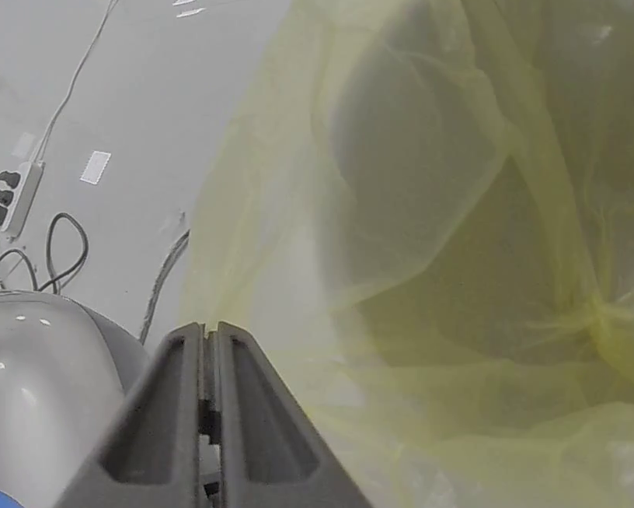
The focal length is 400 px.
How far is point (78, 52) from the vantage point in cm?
79.4

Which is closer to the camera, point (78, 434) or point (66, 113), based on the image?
point (78, 434)

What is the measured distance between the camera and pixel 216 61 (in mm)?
557

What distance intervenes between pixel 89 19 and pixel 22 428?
1.074 meters

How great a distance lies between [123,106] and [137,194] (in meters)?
0.212

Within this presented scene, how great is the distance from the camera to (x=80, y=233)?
22.60 inches

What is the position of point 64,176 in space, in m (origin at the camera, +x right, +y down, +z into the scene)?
(-0.468, -0.122, 0.642)

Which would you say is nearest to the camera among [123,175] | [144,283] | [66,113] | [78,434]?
[78,434]

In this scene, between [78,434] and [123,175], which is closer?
[78,434]

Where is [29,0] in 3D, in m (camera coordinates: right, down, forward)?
(-1.299, -1.110, 1.257)

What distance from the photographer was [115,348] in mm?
219

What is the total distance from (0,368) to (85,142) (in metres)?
0.594

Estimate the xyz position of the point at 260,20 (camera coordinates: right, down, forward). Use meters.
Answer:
(-0.074, -0.350, 0.538)

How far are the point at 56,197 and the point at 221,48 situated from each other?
16.35 inches

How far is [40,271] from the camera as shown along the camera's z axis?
0.590 metres

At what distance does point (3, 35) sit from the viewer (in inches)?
49.39

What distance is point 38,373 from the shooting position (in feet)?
0.616

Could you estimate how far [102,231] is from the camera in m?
0.554

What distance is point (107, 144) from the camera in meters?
0.611

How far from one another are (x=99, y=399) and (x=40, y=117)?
0.892 m

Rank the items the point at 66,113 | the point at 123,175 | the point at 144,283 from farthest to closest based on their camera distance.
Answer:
the point at 66,113, the point at 123,175, the point at 144,283

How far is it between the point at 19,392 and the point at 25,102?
3.410 feet

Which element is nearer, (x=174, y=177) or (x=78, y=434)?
(x=78, y=434)
